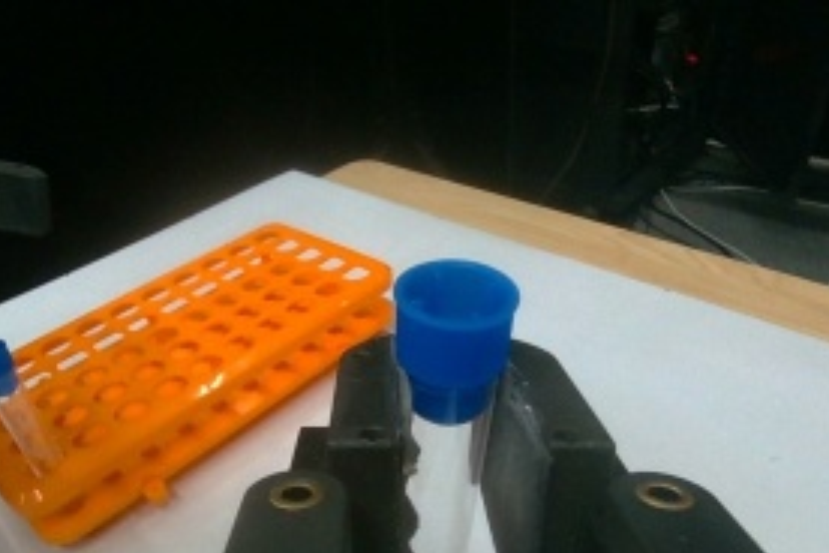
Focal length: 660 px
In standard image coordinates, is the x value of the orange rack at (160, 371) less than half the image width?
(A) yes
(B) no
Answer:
A
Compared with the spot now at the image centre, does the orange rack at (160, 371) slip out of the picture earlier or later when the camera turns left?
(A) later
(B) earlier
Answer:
A
